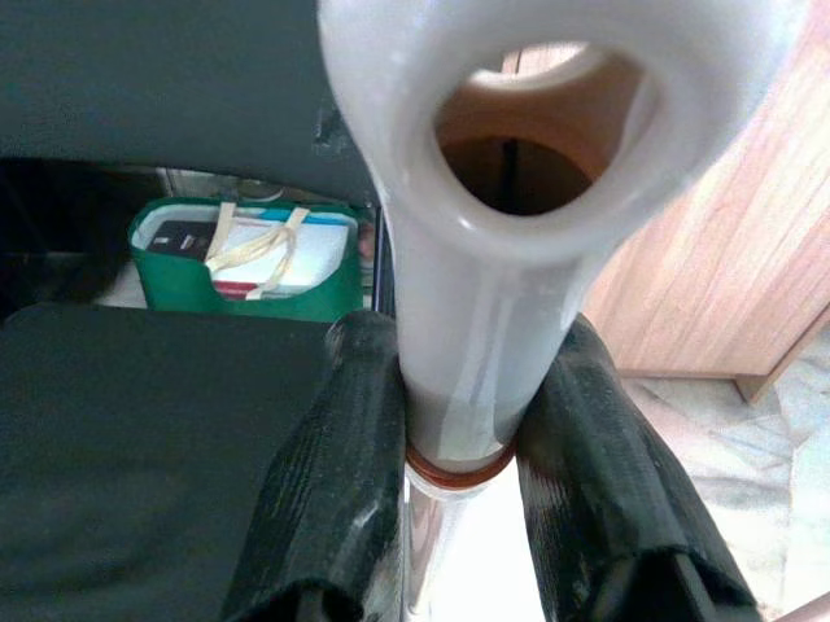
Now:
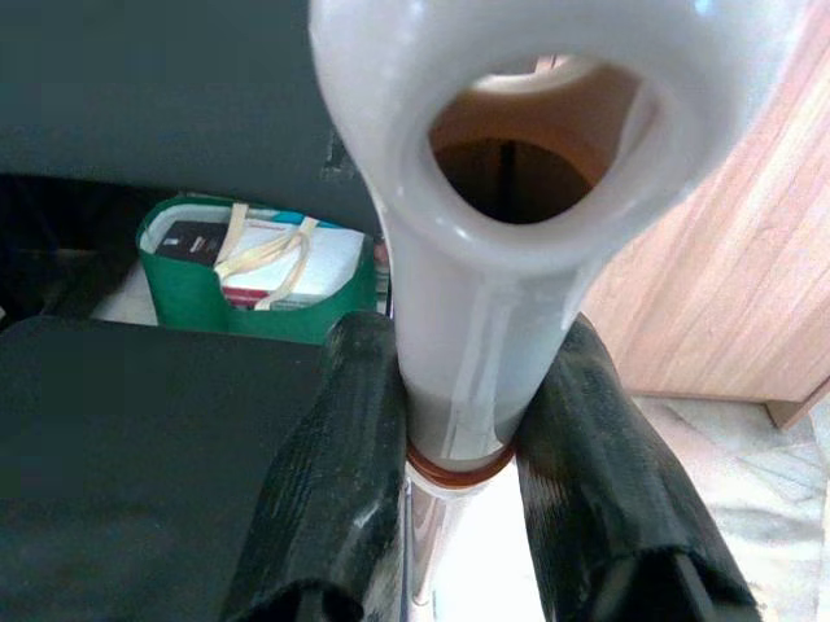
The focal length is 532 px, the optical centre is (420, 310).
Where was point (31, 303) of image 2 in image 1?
[24, 304]
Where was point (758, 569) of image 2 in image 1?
[731, 531]
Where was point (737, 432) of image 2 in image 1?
[709, 407]
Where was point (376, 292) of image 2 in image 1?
[362, 285]
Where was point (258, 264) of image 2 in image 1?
[247, 259]
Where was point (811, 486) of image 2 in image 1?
[778, 454]
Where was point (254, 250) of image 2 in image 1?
[243, 246]
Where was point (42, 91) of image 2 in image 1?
[54, 79]
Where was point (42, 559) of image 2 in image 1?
[60, 510]
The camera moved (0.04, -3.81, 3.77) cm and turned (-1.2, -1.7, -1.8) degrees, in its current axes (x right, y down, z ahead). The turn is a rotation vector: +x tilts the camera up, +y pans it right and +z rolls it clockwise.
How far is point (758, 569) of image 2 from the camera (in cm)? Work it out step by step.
Match in image 1: (731, 531)
Lens distortion: small
Without the rotation = (731, 531) rotated by (1.2, 1.7, 1.8) degrees = (743, 532)
Shift in y = 532 − 569 = -37 px
Pixels from centre = 532 − 310 = 222 px
Depth = (focal length × move down − pixels from centre × move ahead) / shift = (532 × (-3.81) − 222 × 3.77) / (-37) = (-2026.92 − 836.94) / (-37) = -2863.86 / (-37) = 77.4 cm
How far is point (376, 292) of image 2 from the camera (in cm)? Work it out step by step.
Match in image 1: (362, 285)
Lens distortion: small
Without the rotation = (362, 285) rotated by (1.2, 1.7, 1.8) degrees = (379, 272)
Shift in y = 272 − 292 = -20 px
Pixels from centre = 272 − 310 = -38 px
Depth = (focal length × move down − pixels from centre × move ahead) / shift = (532 × (-3.81) − (-38) × 3.77) / (-20) = (-2026.92 − (-143.26)) / (-20) = -1883.66 / (-20) = 94.2 cm
